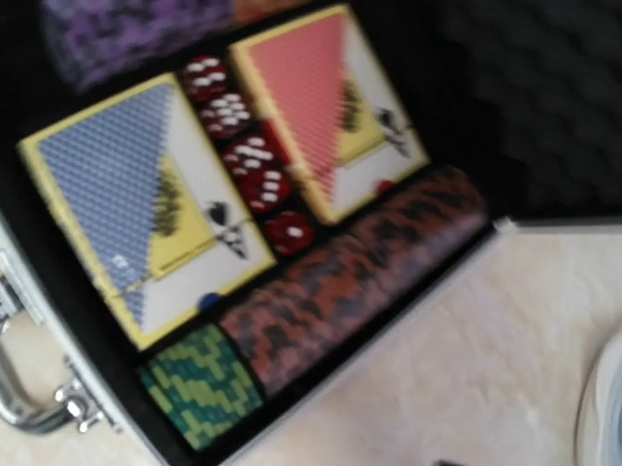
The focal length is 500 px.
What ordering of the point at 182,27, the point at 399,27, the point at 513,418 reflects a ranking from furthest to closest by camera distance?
the point at 513,418, the point at 399,27, the point at 182,27

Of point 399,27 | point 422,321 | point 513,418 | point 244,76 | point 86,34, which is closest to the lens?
point 86,34

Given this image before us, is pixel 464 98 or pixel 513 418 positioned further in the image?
pixel 513 418

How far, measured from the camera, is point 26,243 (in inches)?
6.24

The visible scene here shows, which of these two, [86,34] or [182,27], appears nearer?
[86,34]

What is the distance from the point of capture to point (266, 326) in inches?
7.23

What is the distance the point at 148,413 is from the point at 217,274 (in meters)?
0.06

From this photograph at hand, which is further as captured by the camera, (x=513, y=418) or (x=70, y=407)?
(x=513, y=418)

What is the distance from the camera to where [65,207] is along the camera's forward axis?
170mm

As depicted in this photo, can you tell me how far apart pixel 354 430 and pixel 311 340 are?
84 millimetres

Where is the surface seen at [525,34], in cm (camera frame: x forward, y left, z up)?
(19.4, -9.4, 8.6)

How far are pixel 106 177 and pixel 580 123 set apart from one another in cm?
19.5

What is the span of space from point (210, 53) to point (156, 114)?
0.124ft

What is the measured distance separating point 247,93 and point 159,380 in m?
0.12

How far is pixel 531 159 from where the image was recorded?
9.09 inches

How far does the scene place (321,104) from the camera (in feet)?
0.73

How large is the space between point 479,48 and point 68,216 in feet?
0.64

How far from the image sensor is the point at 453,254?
242 millimetres

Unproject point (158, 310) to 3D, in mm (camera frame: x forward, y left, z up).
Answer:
(183, 56, -29)

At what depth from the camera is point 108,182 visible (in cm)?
17.9

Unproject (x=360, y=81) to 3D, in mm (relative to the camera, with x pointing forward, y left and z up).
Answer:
(231, -26, 73)

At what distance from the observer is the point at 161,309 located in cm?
18.3

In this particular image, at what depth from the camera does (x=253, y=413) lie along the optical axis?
0.634 ft
